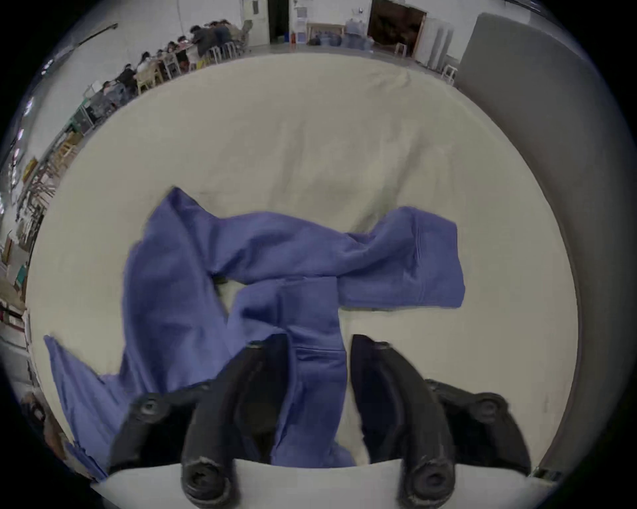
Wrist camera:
The spot at <293, 191> appears at a camera distance of one hundred seventy-two millimetres.
The spot at <413, 156> appears at a camera distance of two hundred four millimetres.
The spot at <319, 166> appears at a camera distance of one hundred eighty-five millimetres.
The spot at <417, 185> appears at a camera distance of one hundred eighty-four millimetres.
The spot at <185, 129> appears at a camera distance of two hundred twenty-two millimetres.
The spot at <442, 110> appears at a camera distance of two hundred ninety-five millimetres.
The distance from the camera to the spot at <427, 136> is two hundred thirty millimetres.
